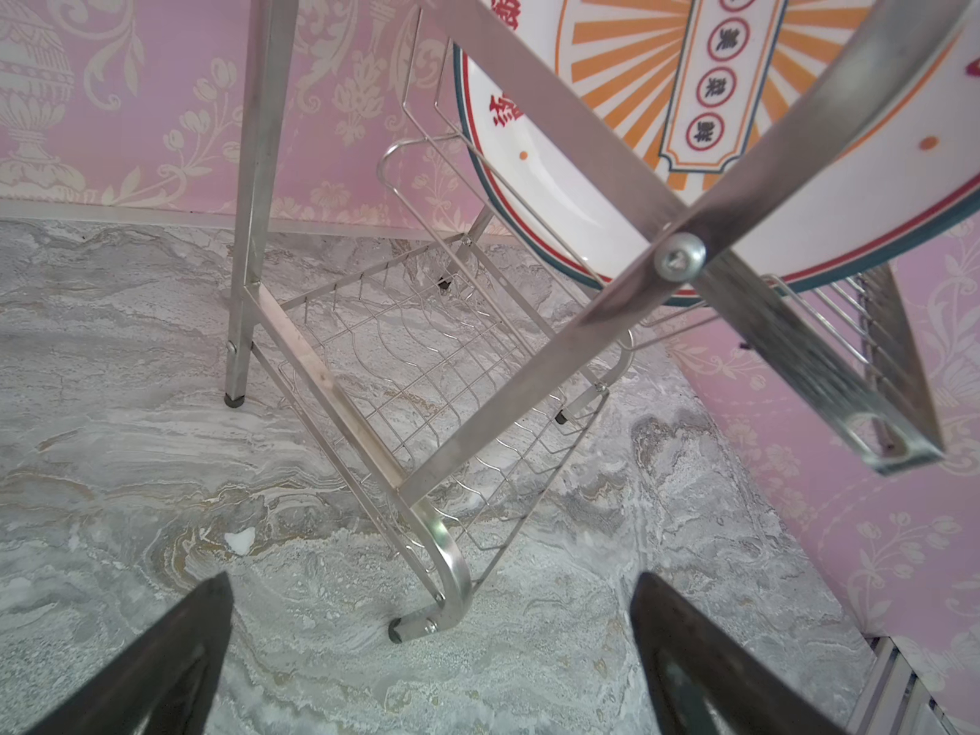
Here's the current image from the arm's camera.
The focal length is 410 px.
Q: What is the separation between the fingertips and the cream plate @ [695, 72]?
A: Approximately 19.5 centimeters
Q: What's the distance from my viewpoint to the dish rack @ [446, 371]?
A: Approximately 49.5 centimeters
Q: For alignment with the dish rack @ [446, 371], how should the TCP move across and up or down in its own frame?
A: Right: 1.7 centimeters, then down: 14.6 centimeters
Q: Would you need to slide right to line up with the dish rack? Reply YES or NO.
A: YES
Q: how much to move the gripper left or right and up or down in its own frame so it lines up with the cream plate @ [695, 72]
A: Right: 10.1 centimeters, then up: 10.9 centimeters
